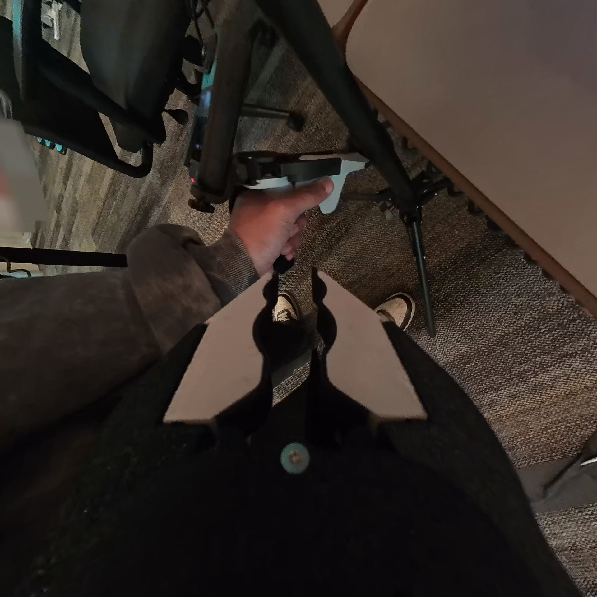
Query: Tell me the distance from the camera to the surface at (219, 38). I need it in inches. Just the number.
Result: 6.7
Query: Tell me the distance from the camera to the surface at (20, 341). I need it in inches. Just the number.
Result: 7.1
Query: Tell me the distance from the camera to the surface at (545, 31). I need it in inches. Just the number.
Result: 4.8
